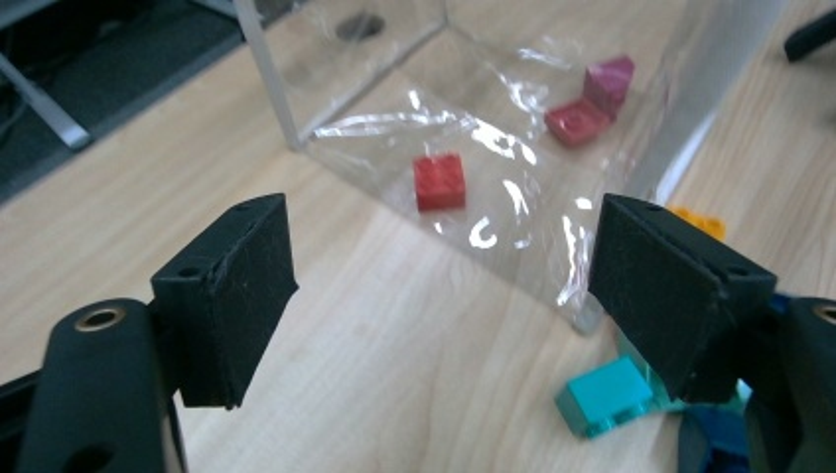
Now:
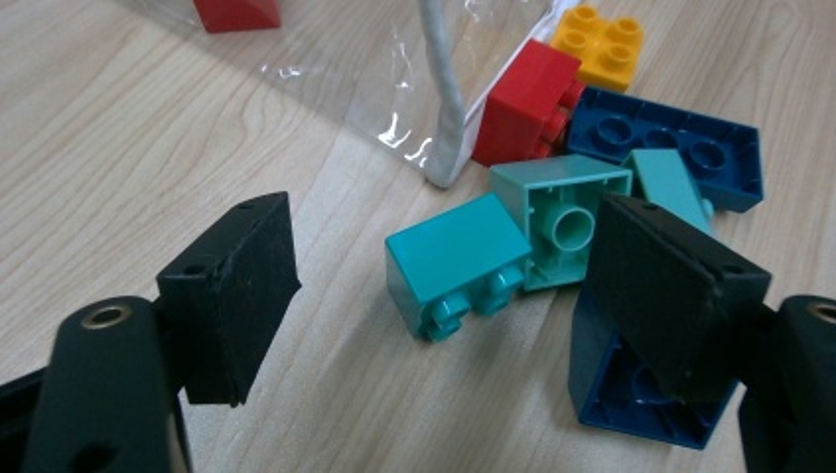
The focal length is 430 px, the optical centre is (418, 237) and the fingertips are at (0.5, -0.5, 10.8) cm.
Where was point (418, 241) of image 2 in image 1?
[585, 384]
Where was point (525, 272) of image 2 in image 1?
[646, 400]
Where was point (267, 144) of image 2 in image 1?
[467, 296]
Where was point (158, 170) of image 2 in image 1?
[404, 312]
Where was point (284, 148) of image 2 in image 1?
[479, 300]
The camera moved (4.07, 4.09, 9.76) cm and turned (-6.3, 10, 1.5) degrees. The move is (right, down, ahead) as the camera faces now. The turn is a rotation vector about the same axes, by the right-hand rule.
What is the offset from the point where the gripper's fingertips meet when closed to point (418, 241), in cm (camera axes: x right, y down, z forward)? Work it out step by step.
Same point in image 1: (585, 384)
Lens distortion: small
Without the rotation = (585, 384) rotated by (6.3, -10, -1.5) degrees = (503, 324)
Shift in x = 503 - 418 = 85 px
Pixels from centre = 503 - 418 = 85 px
Depth = (focal length × move right - pixels from centre × move ahead) / shift = (430 × 4.07 - 85 × 9.76) / 85 = (1750.1 - 829.6) / 85 = 920.5 / 85 = 10.8 cm
Right of the camera = (x - centre x) × depth / focal length = (418 - 418) × 10.8 / 430 = 0.0 cm
Down from the camera = (y - centre y) × depth / focal length = (241 - 237) × 10.8 / 430 = 0.1 cm
Offset = (right, down, depth) - fingertips = (0.0, 0.1, 10.8) - (0.5, -0.5, 10.8) = (-0.5, 0.6, 0.0) cm
Between the fingers? yes
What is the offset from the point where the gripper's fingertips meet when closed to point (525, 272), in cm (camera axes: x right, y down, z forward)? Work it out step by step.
Same point in image 1: (646, 400)
Lens distortion: small
Without the rotation = (646, 400) rotated by (6.3, -10, -1.5) degrees = (555, 334)
Shift in y = 334 - 272 = 62 px
Pixels from centre = 334 - 237 = 97 px
Depth = (focal length × move down - pixels from centre × move ahead) / shift = (430 × 4.09 - 97 × 9.76) / 62 = (1758.7 - 946.72) / 62 = 811.98 / 62 = 13.1 cm
Right of the camera = (x - centre x) × depth / focal length = (525 - 418) × 13.1 / 430 = 3.3 cm
Down from the camera = (y - centre y) × depth / focal length = (272 - 237) × 13.1 / 430 = 1.1 cm
Offset = (right, down, depth) - fingertips = (3.3, 1.1, 13.1) - (0.5, -0.5, 10.8) = (2.8, 1.6, 2.3) cm
Between the fingers? no
